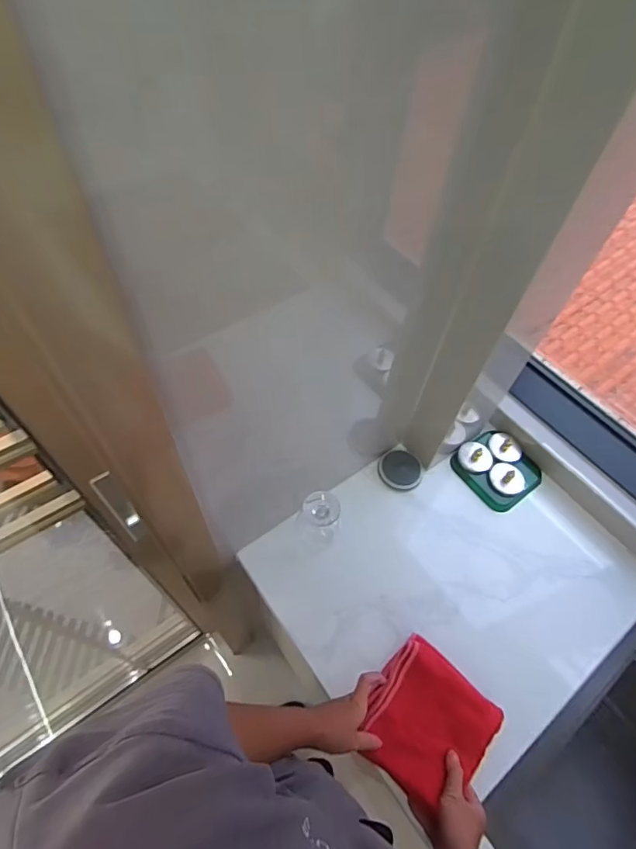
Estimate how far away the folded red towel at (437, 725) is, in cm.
66.4
